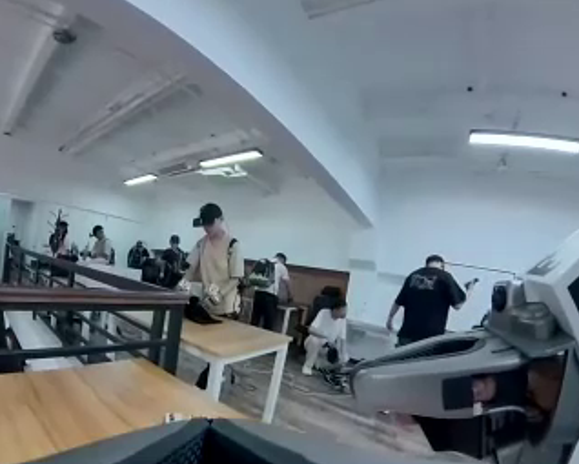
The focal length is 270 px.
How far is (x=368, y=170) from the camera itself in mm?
3855

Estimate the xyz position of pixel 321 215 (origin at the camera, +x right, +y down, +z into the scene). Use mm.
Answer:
(554, -286, 4997)

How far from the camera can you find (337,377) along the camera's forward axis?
10.237ft

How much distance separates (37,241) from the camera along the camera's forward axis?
13.209ft

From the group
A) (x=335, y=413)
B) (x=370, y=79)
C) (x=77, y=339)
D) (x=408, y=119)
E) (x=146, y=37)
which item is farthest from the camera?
(x=408, y=119)

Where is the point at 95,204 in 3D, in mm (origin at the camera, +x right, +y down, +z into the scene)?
(-4215, -782, 5165)

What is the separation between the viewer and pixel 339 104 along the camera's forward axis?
287.5 cm

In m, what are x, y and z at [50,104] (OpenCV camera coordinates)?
(-3.664, -2.344, 3.312)

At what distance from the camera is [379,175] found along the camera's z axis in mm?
4506

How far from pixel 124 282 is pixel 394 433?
253.1 centimetres

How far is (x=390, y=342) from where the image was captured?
12.719 ft

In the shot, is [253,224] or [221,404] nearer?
[221,404]

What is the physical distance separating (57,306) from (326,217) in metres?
4.528

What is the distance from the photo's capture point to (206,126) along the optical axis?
431.3cm

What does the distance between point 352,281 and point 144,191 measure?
489.6 centimetres

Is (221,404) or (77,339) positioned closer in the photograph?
(221,404)

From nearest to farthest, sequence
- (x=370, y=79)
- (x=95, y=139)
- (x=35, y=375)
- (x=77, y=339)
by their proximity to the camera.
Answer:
(x=35, y=375), (x=77, y=339), (x=370, y=79), (x=95, y=139)

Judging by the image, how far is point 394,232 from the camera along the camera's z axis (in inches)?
168.12

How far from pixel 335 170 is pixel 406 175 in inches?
86.55

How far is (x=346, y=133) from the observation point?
10.059ft

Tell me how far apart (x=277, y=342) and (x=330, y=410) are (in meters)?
1.267

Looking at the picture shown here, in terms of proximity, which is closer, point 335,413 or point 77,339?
point 77,339

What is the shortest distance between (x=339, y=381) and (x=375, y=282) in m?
1.697
